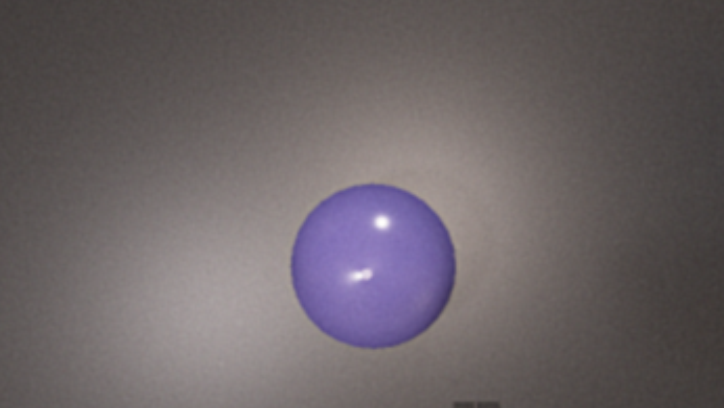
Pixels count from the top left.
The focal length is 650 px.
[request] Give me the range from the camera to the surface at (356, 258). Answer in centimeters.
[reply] 23.3 cm
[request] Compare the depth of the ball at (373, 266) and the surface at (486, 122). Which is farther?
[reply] The surface at (486, 122)
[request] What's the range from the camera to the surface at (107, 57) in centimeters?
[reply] 31.2 cm
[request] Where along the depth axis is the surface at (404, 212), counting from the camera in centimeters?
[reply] 24.3 cm
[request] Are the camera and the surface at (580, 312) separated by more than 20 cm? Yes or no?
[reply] Yes
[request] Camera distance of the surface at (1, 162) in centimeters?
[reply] 31.7 cm
